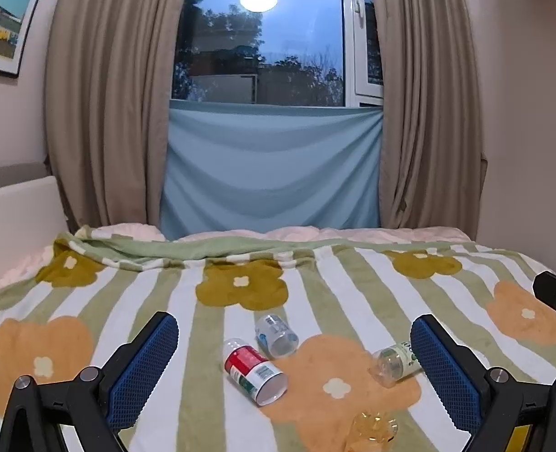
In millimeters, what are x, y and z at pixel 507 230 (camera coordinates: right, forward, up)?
(927, 864, -3)

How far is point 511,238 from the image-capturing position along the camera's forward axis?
0.836m

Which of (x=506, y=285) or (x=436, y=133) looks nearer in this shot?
(x=506, y=285)

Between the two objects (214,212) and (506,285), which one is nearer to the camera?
(506,285)

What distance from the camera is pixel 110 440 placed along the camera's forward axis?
4.2cm

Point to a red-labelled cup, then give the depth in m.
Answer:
(254, 370), 0.367 m

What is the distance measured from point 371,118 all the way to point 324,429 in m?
1.192

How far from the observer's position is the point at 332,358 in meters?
0.458

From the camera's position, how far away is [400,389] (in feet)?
1.188

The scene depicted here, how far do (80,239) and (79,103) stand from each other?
55.2cm

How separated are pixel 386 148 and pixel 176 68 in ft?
3.175

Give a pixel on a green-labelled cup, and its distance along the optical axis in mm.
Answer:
(393,360), 378 mm

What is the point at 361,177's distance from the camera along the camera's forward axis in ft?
3.957

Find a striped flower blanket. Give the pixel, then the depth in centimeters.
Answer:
(187, 411), 32.1 centimeters

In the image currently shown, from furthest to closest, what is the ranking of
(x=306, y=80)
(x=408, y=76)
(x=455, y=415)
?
(x=306, y=80)
(x=408, y=76)
(x=455, y=415)

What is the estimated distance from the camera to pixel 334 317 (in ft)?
1.868

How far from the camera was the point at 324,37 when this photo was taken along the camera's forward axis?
1.123 m

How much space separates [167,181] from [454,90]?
1.251 meters

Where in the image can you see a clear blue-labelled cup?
(275, 334)

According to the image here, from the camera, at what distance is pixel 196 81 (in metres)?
1.075

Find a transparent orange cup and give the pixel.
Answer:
(369, 439)

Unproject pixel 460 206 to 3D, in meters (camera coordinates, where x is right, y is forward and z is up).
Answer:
(0.850, 1.118, 0.102)
